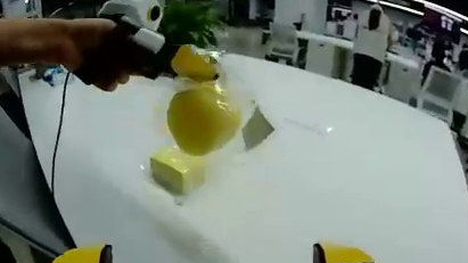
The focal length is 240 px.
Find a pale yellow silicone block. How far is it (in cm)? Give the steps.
Location: (178, 171)
Endpoints: (151, 160), (203, 181)
Span in the image = √((203 - 151)² + (181 - 160)²) = 56 px
Real span ≈ 9.6 cm
Depth = focal length · real span / span in the image = 240 · 9.6 / 56 = 41.1 cm
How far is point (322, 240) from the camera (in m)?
0.296
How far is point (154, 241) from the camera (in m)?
0.303
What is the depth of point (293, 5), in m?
4.642
